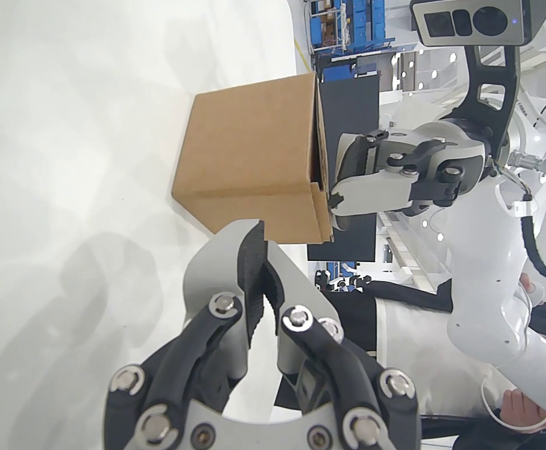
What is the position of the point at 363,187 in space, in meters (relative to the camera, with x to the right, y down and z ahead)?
(0.051, -0.021, 0.157)

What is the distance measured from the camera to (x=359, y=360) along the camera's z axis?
74 millimetres

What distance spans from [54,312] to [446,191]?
204mm

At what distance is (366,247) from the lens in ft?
3.942

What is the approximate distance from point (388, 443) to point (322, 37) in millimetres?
7750

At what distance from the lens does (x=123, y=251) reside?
0.123 m

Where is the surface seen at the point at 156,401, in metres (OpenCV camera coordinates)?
(-0.027, 0.041, 0.059)

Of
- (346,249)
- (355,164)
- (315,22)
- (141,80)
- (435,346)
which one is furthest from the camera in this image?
(315,22)

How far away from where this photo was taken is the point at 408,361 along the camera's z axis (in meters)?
0.640

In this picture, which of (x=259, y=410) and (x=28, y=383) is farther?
(x=259, y=410)

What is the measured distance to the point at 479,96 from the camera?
0.213 m

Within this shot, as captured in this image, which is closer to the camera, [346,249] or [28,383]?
[28,383]

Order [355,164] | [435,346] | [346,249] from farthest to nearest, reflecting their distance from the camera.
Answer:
[346,249] > [435,346] > [355,164]

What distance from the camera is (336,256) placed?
1243mm

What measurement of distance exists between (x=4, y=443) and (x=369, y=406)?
10.8 cm

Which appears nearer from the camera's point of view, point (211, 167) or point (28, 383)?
point (28, 383)

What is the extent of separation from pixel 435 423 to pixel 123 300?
0.749 m

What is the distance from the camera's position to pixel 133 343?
12.4cm

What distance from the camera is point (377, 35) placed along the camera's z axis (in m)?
6.341

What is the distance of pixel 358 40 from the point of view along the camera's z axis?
640.9 centimetres

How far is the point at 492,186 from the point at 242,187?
25.9 centimetres

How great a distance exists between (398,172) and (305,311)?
11.9 cm

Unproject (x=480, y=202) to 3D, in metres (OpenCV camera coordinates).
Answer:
(0.216, -0.024, 0.288)
